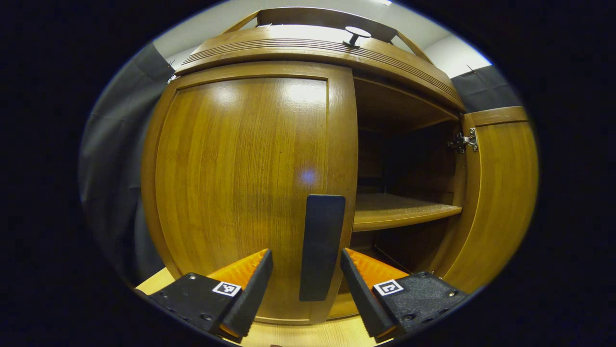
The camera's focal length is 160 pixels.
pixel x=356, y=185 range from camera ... 15.5 centimetres
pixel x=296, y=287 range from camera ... 15.6 centimetres
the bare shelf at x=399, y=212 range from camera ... 21.1 centimetres
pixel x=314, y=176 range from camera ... 15.2 centimetres
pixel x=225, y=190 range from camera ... 14.8 centimetres
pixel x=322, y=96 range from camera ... 14.7 centimetres
